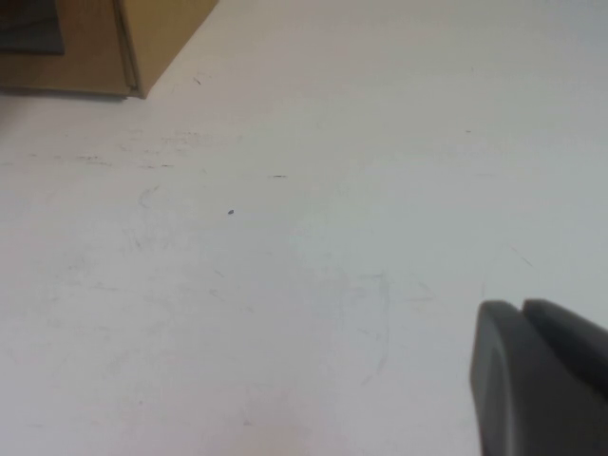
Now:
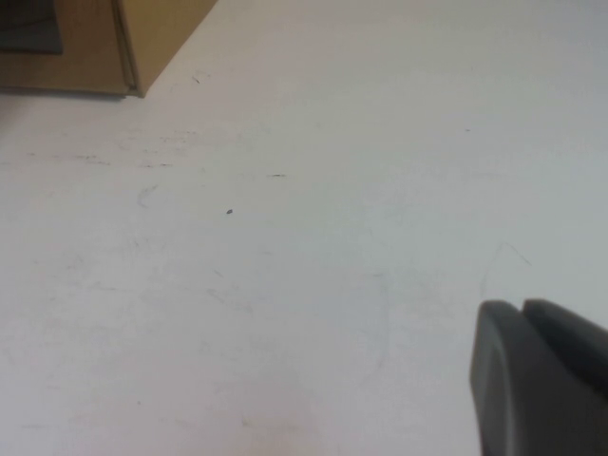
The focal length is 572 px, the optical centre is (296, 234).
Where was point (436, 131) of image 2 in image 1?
[437, 133]
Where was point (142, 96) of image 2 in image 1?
[144, 97]
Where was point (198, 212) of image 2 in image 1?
[199, 213]
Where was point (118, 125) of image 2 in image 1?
[119, 126]
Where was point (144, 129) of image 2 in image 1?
[146, 130]
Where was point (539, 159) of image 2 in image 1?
[539, 160]
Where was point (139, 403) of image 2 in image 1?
[140, 403]
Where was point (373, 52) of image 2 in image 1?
[374, 54]
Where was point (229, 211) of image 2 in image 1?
[230, 212]
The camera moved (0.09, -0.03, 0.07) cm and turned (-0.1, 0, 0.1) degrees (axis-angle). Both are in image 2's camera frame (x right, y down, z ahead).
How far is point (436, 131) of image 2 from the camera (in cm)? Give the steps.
In image 1: (437, 133)
Lens distortion: small
Corrected for the turn = (437, 133) rotated by (0.1, 0, -0.1) degrees = (437, 132)
Shift in x = 437 - 436 = 1 px, too small to triangulate
Depth ≈ 41.4 cm
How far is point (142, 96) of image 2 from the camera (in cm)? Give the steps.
In image 1: (144, 97)
Lens distortion: small
Corrected for the turn = (144, 97) rotated by (0.1, 0, -0.1) degrees = (144, 96)
Shift in x = 144 - 142 = 2 px, too small to triangulate
Depth ≈ 46.3 cm
